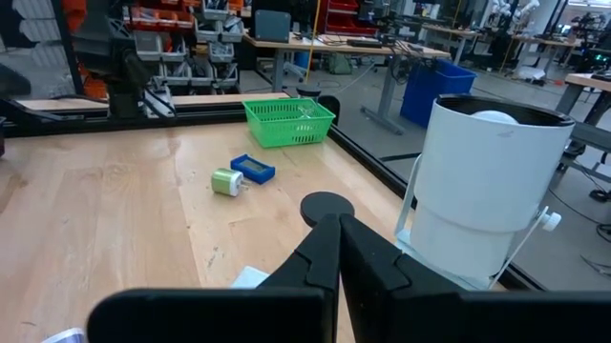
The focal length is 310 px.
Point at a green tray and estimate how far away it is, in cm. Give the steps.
Pixel: (289, 122)
Edge pixels: (248, 124), (331, 120)
Size in pixels = sqrt((331 - 248)^2 + (124 - 120)^2) = 83 px
Real size: about 15.4 cm
Depth = focal length * real size / size in pixels = 310 * 15.4 / 83 = 57.5 cm
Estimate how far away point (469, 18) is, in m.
4.704
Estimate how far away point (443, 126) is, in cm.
25.2
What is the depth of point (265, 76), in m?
3.489
